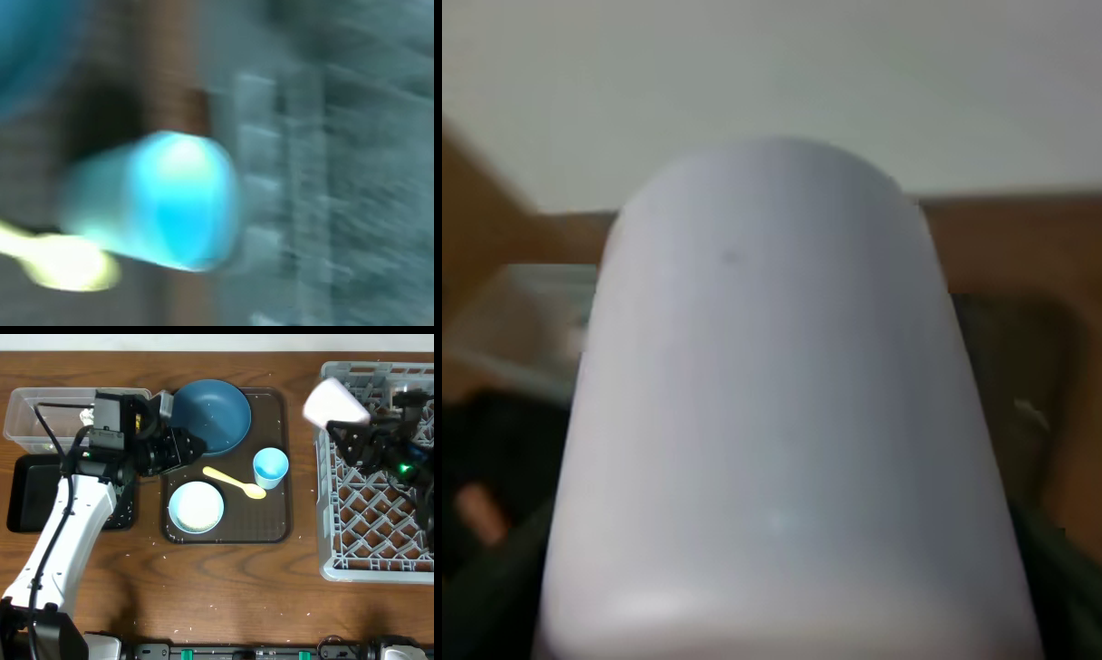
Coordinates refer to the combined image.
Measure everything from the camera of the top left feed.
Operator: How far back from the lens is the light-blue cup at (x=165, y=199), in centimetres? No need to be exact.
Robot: 32
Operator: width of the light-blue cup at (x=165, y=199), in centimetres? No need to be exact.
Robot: 7
